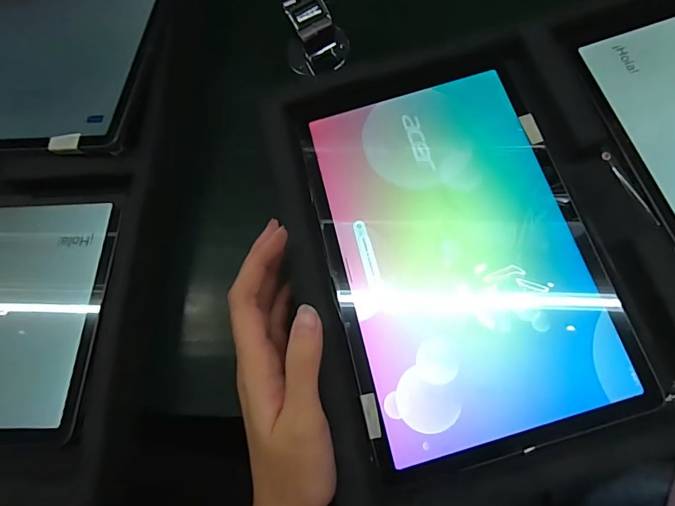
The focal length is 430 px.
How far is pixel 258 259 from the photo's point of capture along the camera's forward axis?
0.249 metres

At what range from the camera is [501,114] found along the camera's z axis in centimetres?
29.0

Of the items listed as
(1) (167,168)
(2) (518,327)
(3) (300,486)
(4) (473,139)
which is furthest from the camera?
(1) (167,168)

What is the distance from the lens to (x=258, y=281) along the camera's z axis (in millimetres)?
247

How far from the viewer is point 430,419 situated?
25.1cm

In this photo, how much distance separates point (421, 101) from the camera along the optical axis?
1.006 feet

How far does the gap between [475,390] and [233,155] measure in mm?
286

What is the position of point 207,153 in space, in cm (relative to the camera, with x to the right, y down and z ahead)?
(-10.8, -8.7, 37.4)

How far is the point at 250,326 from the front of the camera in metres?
0.239

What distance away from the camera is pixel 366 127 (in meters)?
0.310

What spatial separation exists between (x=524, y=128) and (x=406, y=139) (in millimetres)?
85

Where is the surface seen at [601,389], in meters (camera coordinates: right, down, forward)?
(0.152, 0.078, 0.235)

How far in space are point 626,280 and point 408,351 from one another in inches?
5.56

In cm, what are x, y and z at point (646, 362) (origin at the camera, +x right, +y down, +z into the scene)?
(17.9, 6.3, 23.3)

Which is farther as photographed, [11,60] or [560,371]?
[11,60]

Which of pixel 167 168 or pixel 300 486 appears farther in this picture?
pixel 167 168

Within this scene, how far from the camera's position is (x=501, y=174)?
280 mm

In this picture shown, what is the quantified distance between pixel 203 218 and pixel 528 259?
0.253m

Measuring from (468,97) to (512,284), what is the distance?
14.2 centimetres

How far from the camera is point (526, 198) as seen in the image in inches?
10.70

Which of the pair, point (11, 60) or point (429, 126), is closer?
point (429, 126)

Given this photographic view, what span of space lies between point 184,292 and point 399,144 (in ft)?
0.639

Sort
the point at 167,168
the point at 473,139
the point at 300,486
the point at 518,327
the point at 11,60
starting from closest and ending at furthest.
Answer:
the point at 300,486, the point at 518,327, the point at 473,139, the point at 167,168, the point at 11,60
